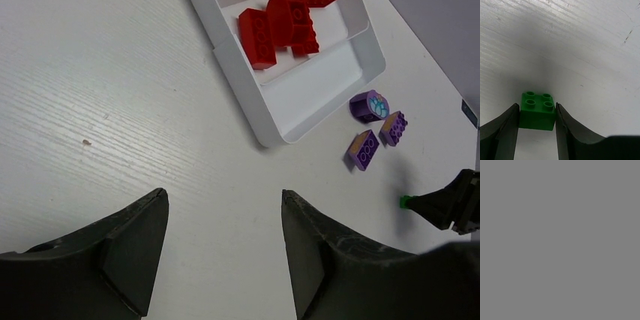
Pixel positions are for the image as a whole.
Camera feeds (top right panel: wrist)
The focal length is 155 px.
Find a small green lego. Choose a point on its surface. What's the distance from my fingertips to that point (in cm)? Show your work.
Where the fingertips would meet: at (537, 107), depth ≈ 14.9 cm
Small green lego: at (537, 111), depth ≈ 13.0 cm
Ahead = object depth - fingertip depth = 13.0 - 14.9 = -1.9 cm
Right of the fingertips ≈ 0.1 cm
Down from the fingertips ≈ 0.2 cm
Total distance = √(ahead² + right² + down²) = √((-1.9)² + 0.1² + 0.2²) = 1.9 cm
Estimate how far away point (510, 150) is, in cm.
10.3
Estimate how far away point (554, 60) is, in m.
0.14
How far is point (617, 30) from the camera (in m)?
0.14
